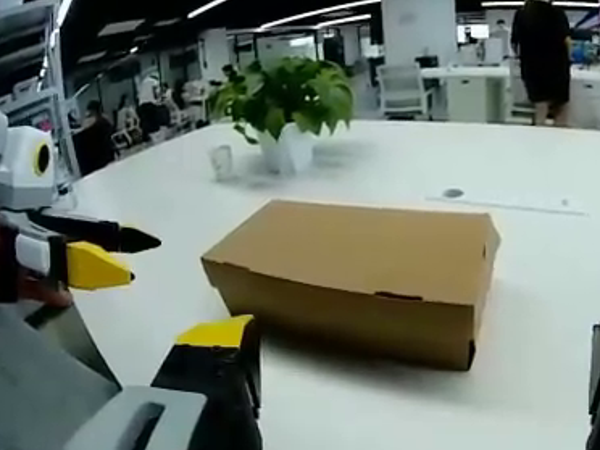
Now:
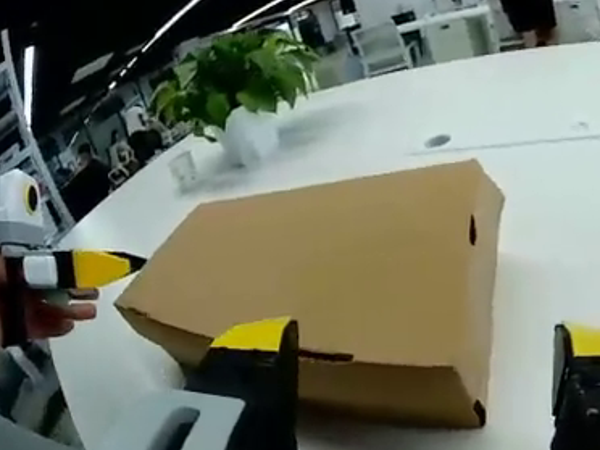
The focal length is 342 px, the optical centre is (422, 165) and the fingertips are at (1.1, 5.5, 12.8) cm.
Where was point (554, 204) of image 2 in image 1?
[537, 254]
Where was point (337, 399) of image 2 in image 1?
[368, 330]
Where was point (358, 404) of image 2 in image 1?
[383, 336]
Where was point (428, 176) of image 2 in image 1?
[450, 218]
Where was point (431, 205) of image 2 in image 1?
[453, 236]
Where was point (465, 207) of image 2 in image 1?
[480, 238]
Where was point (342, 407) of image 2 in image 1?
[366, 341]
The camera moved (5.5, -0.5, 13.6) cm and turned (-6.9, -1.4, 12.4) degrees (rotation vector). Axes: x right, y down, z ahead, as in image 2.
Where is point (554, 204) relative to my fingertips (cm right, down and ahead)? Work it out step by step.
In image 1: (537, 254)
Lens distortion: too large to triangulate
Depth by eye ≈ 31.0 cm
Right of the camera ≈ 12.7 cm
Down from the camera ≈ 3.7 cm
From the fingertips = (right, down, depth) - fingertips = (12.7, 3.7, 31.0) - (1.1, 5.5, 12.8) = (11.6, -1.8, 18.2) cm
Between the fingers? no
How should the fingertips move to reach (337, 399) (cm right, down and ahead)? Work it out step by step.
In image 1: (368, 330)
Lens distortion: too large to triangulate
Depth by eye ≈ 14.8 cm
Right of the camera ≈ -4.5 cm
Down from the camera ≈ 12.5 cm
From the fingertips = (right, down, depth) - fingertips = (-4.5, 12.5, 14.8) - (1.1, 5.5, 12.8) = (-5.6, 7.0, 2.0) cm
Between the fingers? no
